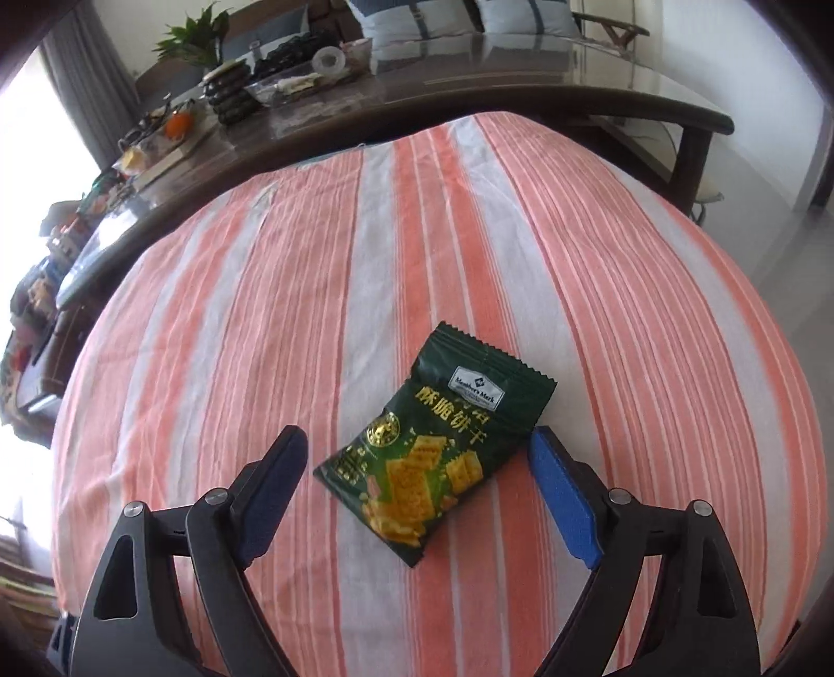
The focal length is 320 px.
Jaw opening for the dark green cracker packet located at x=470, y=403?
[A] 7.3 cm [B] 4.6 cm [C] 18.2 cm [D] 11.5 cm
B
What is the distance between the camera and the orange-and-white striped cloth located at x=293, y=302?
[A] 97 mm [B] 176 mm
B
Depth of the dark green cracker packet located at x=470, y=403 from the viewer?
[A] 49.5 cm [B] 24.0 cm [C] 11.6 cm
C
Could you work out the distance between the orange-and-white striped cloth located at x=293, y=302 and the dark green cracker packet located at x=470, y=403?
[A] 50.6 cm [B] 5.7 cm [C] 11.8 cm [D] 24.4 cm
C
